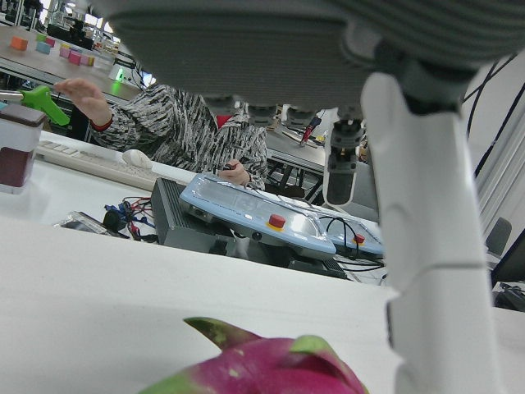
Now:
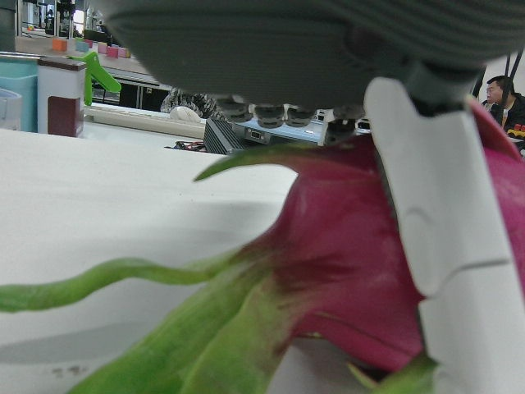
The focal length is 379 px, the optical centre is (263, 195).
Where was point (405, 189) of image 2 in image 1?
out of view
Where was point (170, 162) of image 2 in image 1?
[110, 258]
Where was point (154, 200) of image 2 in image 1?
[89, 316]
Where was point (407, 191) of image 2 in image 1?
out of view
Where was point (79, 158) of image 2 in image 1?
[24, 254]
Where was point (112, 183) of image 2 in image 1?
[53, 291]
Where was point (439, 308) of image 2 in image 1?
out of view
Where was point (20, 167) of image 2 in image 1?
out of view
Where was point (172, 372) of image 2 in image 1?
out of view
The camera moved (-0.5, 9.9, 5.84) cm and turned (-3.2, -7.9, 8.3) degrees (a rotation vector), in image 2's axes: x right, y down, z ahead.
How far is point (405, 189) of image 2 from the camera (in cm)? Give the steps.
In image 1: out of view, so can't triangulate
Depth by eye ~ 8.8 cm
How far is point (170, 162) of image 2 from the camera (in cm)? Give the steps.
In image 1: (110, 258)
Lens distortion: small
With the camera's turn undone = (110, 258) rotated by (3.2, 7.9, -8.3) degrees = (177, 251)
Parallax in y = 251 - 162 = 89 px
Pixels from centre = 251 - 195 = 56 px
Depth = (focal length * move down - pixels from centre * move ahead) / parallax = (379 * 9.9 - 56 * 5.84) / 89 = (3752.1 - 327.04) / 89 = 3425.06 / 89 = 38.5 cm
